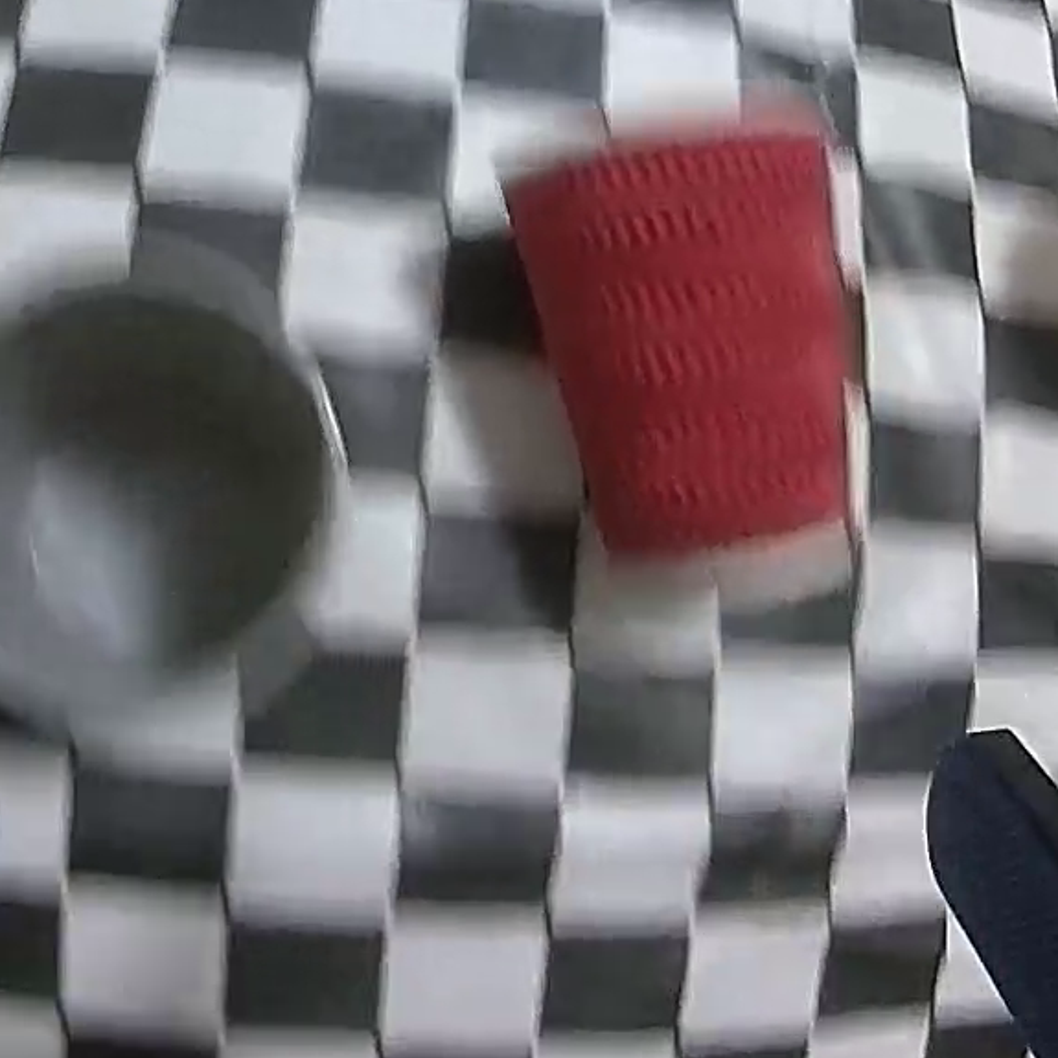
**Question:** Between the red ribbed cup and the image centre, which has the larger pixel x-coordinate, the object or the centre?
**Answer:** The object

**Question:** The red ribbed cup gets reached by a sideways scan starting at the image centre if the scan goes which way, left or right?
**Answer:** Right

**Question:** Suppose the left side of the image were blacked out. Would the grey mug be hidden?
**Answer:** Yes

**Question:** To set a sponge in the same half of the image as the grey mug, should the robot put it in the right or left half?
**Answer:** Left

